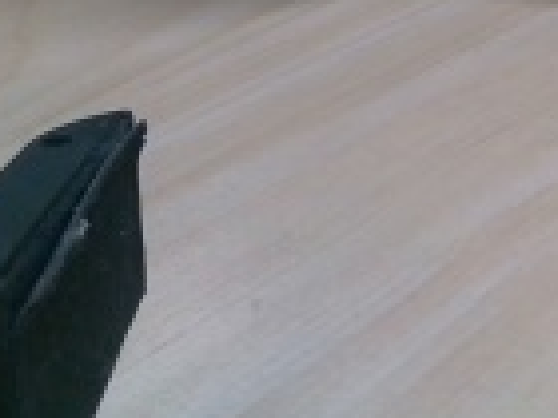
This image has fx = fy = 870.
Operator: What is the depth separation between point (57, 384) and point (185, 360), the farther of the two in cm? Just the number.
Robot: 7.9
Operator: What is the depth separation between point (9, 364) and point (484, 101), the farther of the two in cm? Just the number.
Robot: 14.6
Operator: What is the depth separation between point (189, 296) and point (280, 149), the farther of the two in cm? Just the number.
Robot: 2.7
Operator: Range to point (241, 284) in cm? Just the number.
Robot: 16.8
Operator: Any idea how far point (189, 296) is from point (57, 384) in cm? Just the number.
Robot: 8.7
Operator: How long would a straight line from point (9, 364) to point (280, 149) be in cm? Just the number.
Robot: 12.7
